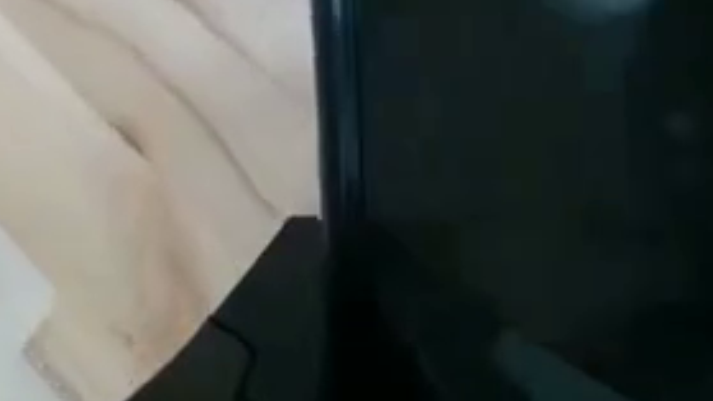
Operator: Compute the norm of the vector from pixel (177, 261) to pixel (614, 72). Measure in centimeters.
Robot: 10.7
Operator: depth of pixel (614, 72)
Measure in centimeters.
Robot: 16.9
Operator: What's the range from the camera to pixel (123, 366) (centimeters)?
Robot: 20.6
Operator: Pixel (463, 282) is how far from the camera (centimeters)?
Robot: 17.2
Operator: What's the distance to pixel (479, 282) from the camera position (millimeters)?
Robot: 172
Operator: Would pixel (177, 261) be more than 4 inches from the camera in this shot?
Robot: yes
